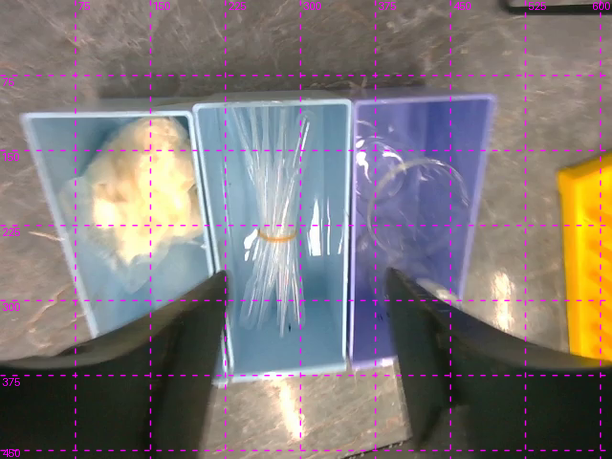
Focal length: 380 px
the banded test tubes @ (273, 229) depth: 24.3 centimeters.
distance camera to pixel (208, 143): 19.8 centimeters.
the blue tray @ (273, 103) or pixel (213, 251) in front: The blue tray @ (273, 103).
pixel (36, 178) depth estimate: 24.3 centimeters.
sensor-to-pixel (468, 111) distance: 20.3 centimeters.
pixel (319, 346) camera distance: 25.5 centimeters.
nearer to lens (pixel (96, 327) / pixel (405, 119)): Pixel (96, 327).
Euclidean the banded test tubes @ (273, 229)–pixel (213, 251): 5.1 centimeters.
